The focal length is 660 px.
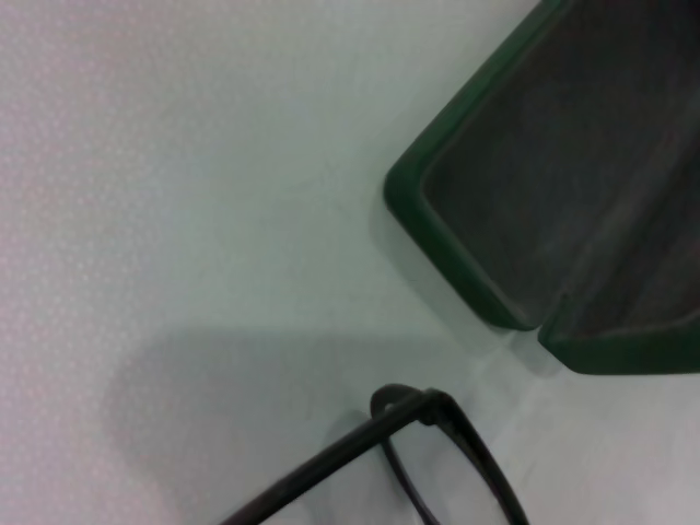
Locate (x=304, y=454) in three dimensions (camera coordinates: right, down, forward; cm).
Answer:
(-1.4, 5.2, 18.1)

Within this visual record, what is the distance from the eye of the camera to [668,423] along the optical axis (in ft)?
0.859

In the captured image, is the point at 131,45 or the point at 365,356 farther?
the point at 365,356

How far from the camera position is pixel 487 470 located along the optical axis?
8.43 inches

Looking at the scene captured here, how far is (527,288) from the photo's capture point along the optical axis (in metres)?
0.209

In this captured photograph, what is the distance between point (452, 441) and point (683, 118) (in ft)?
0.468

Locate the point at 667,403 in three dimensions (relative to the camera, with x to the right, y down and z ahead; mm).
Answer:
(121, 54, 261)

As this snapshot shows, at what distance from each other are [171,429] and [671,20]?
0.219 metres

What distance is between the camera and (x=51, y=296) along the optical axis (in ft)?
0.491

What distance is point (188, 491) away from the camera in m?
0.166

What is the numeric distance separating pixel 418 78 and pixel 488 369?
0.094 m

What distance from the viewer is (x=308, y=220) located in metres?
0.182

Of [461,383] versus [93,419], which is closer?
[93,419]

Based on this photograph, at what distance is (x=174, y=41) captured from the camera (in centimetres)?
16.3

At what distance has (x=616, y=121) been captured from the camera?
0.228 meters

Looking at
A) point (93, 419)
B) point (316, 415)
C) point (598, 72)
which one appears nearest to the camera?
point (93, 419)

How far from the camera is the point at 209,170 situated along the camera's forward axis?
0.550ft

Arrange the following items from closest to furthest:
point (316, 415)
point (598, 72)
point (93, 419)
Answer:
point (93, 419) < point (316, 415) < point (598, 72)

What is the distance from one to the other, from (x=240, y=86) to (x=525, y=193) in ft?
0.309

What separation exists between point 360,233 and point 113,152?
6.9 centimetres

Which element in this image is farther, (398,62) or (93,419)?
(398,62)

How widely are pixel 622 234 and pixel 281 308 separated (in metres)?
0.115

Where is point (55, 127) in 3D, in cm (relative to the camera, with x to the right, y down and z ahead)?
(-6.8, -3.1, 15.0)
